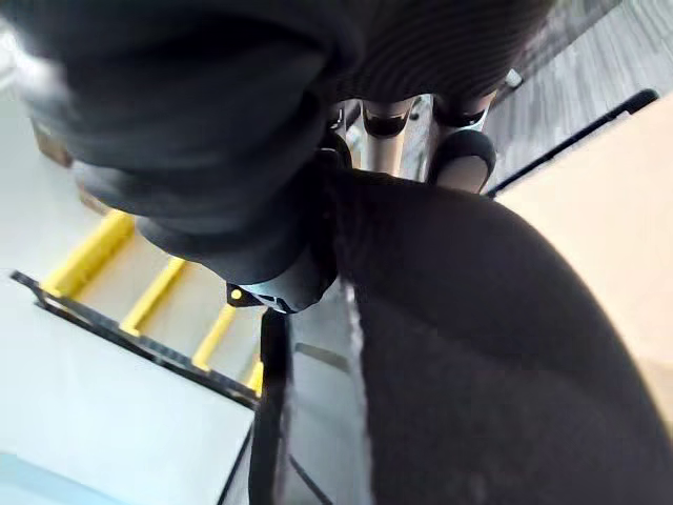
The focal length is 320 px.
The camera is separated from the housing at [493, 347] by 7.0 cm.
The direct distance between the housing at [493, 347] and the point at [620, 457] works out to 3.2 cm.
The photo places the point at [620, 457] at a depth of 6.4 cm.
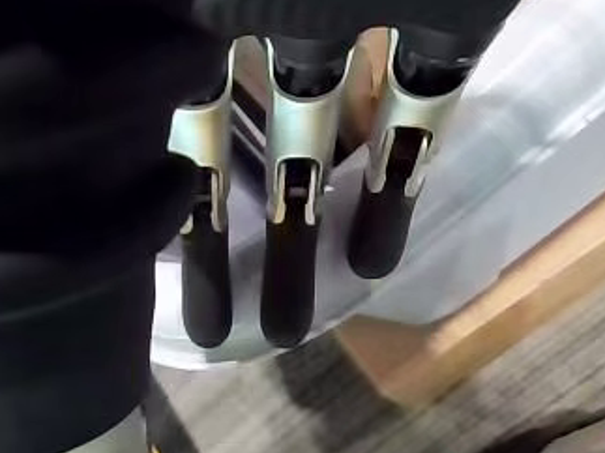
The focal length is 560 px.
The camera is separated from the point at [437, 87] by 12.5 cm.
The direct distance between the point at [15, 146] and the point at [373, 171] works out to 10.0 cm.
The photo places the point at [253, 371] at a depth of 67.6 cm.
